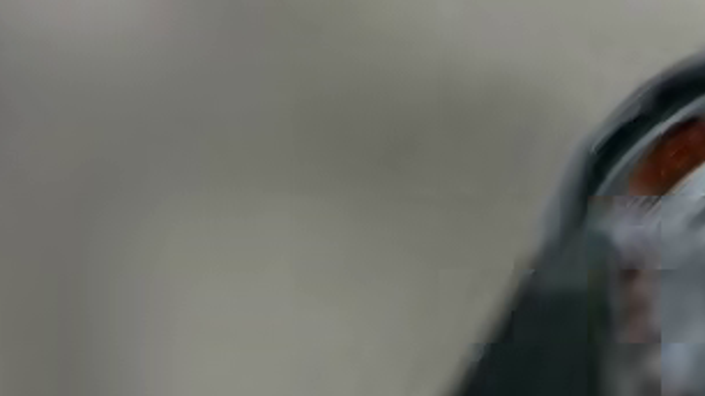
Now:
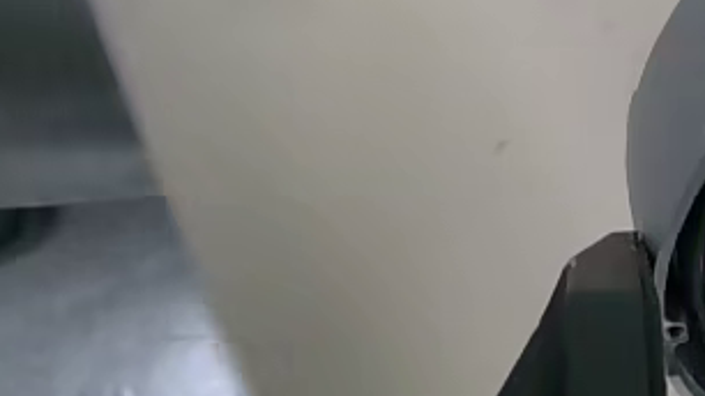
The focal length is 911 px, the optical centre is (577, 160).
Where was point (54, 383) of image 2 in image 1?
out of view
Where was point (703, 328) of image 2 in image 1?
on the gripper
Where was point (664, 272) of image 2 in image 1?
on the gripper
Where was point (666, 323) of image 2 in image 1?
on the gripper
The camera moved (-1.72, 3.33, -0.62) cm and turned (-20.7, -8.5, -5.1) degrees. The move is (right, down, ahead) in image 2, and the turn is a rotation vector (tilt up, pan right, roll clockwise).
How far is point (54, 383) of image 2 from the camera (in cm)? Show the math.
Same point in image 1: out of view, so can't triangulate
Estimated depth ≈ 78.1 cm
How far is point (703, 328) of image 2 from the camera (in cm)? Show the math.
Same point in image 1: it moves with the camera, so can't triangulate
Estimated depth ≈ 9.4 cm
